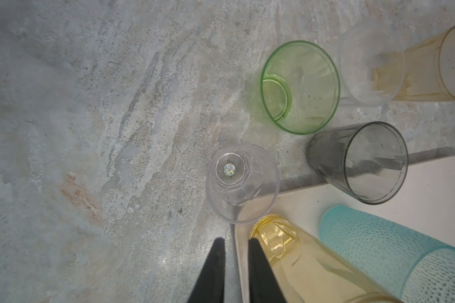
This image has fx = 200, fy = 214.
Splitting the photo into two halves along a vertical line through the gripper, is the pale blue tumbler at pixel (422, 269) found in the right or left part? right
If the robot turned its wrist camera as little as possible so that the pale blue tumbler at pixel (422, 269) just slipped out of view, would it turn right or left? left
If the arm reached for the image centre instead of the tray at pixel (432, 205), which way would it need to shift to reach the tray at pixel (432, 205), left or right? right
